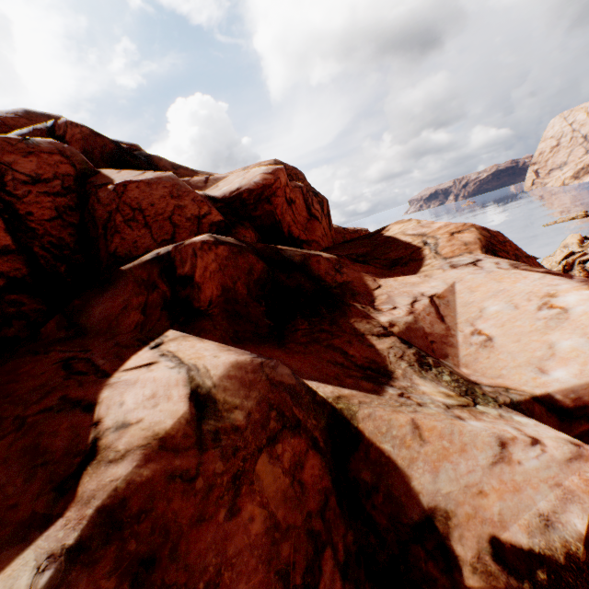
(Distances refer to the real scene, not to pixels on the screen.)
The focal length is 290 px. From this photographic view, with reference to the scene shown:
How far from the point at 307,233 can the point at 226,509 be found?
16.2m

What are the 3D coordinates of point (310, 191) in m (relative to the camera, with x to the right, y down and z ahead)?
(1.23, -7.81, 22.42)

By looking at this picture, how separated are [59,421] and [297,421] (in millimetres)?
3579

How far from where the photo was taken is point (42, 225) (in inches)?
451

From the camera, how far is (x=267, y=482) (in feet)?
13.8

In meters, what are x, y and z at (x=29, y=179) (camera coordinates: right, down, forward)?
(-10.64, -4.64, 11.84)

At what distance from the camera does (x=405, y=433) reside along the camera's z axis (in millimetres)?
5324

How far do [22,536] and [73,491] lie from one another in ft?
1.61

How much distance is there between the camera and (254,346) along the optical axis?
840 centimetres

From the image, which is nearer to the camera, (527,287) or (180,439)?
(180,439)

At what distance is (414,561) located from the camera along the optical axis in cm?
420

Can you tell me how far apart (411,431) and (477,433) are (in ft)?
3.55

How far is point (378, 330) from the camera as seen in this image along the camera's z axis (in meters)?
9.20

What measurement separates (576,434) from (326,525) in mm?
6523

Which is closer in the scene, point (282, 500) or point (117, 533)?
point (117, 533)

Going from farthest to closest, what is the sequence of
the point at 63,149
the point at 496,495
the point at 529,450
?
the point at 63,149
the point at 529,450
the point at 496,495

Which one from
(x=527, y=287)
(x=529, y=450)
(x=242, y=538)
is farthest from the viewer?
(x=527, y=287)

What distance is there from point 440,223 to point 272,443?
1539cm

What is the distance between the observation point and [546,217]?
75.4m

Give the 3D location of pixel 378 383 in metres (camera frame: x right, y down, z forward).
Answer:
(2.01, 2.12, 7.02)

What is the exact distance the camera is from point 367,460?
5.14 meters

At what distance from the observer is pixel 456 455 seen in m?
4.97

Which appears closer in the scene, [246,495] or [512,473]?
[246,495]
